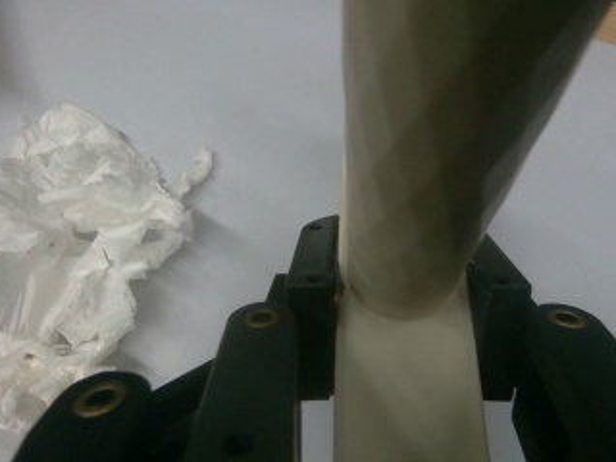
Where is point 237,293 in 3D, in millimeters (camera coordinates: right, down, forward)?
(-31, 28, 190)

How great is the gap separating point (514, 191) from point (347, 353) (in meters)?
0.17

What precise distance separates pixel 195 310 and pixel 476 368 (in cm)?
14.1

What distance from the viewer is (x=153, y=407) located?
0.06 m

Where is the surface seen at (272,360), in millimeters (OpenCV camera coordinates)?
(-5, 19, 63)

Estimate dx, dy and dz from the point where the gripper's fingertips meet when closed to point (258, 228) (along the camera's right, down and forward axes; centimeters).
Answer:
(-4.3, -0.8, 9.6)

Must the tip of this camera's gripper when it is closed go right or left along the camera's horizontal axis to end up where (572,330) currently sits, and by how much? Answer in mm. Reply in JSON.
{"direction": "right", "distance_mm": 24}

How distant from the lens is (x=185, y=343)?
7.09 inches

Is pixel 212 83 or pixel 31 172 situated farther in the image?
pixel 212 83

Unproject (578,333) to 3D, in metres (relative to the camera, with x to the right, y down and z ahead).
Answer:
(0.044, 0.017, 0.063)

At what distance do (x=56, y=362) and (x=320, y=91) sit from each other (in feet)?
0.63

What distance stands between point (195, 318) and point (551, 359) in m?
0.15

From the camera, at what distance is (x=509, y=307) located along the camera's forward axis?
7.4cm

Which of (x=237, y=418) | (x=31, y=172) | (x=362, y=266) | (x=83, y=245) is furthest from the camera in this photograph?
(x=31, y=172)

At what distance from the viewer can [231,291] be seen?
191 millimetres

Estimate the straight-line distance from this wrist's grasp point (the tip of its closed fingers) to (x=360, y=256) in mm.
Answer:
40

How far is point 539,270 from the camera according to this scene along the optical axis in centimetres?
18.5

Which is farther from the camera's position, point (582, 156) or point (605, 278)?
point (582, 156)

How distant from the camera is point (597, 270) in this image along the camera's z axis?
184 mm

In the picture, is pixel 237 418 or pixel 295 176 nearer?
pixel 237 418

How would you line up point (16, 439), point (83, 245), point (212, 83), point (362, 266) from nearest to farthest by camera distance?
point (362, 266) < point (16, 439) < point (83, 245) < point (212, 83)

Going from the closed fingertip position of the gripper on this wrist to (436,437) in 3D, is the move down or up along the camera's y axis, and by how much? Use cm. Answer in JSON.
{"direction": "down", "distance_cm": 2.7}

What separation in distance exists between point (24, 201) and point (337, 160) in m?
0.14

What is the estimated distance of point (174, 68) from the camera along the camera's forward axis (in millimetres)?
274

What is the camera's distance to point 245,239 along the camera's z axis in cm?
20.4

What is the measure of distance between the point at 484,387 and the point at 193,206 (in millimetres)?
171

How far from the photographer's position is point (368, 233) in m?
0.07
